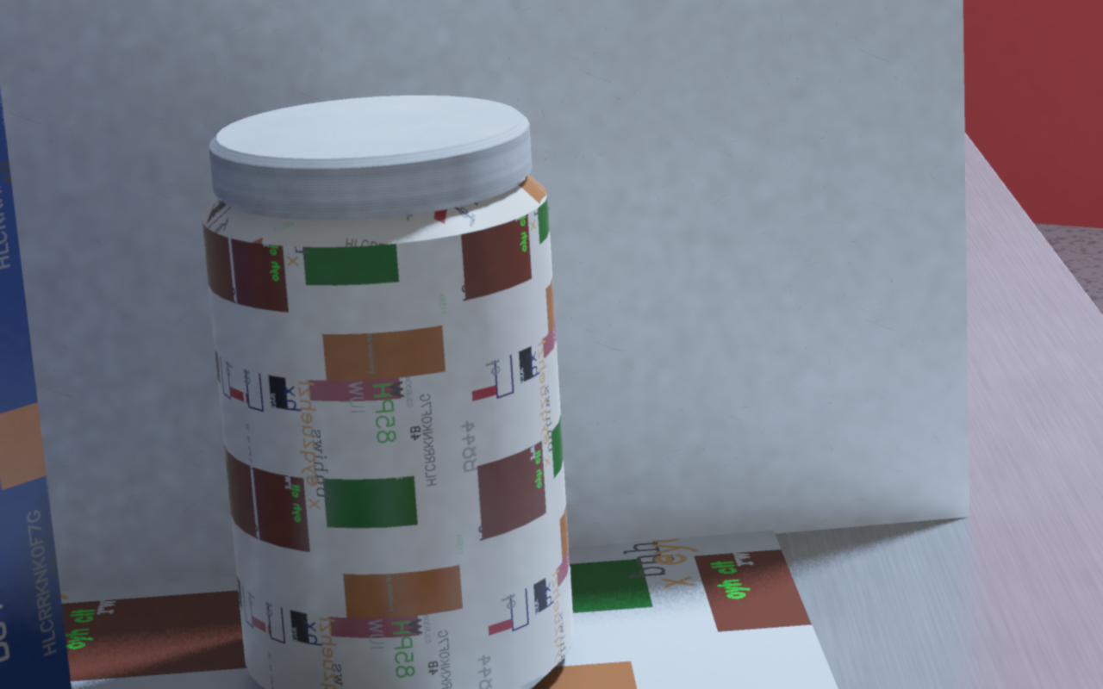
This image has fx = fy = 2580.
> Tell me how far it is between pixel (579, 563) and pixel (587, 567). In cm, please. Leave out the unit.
0.4
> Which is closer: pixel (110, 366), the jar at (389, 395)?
jar at (389, 395)
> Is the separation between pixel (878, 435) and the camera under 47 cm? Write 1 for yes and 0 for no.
0
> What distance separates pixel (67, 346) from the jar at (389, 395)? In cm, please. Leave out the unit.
14.9
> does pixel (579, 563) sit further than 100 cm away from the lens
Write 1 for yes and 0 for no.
0
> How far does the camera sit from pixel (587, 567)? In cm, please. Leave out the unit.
73.8
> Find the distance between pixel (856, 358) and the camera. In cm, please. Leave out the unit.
74.6
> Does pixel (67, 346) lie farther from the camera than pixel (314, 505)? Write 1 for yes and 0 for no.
1
